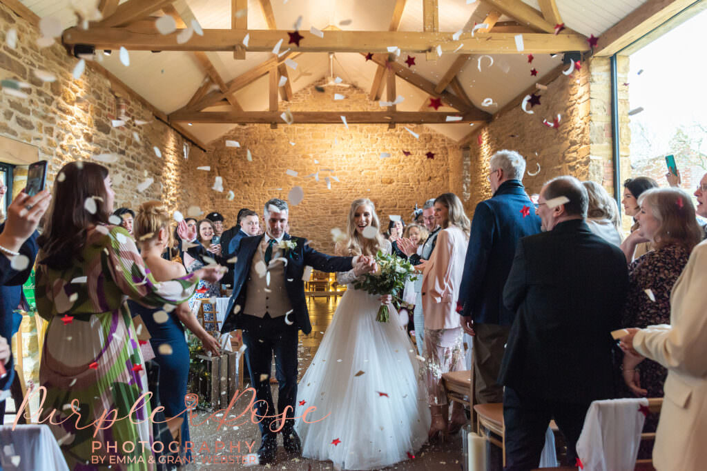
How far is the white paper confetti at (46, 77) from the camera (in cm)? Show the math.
Opposite edges: (34, 73), (56, 79)
True size ≈ 24.6 cm
Apparent size = √((56 - 34)² + (79 - 73)²) = 23 px
Focal length ≈ 450 px
Depth = focal length · true size / apparent size = 450 · 24.6 / 23 = 481.3 cm
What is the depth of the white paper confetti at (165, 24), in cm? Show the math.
Opposite edges: (154, 24), (176, 24)
True size ≈ 26.5 cm
Apparent size = 176 - 154 = 22 px
Depth = focal length · true size / apparent size = 450 · 26.5 / 22 = 542.0 cm
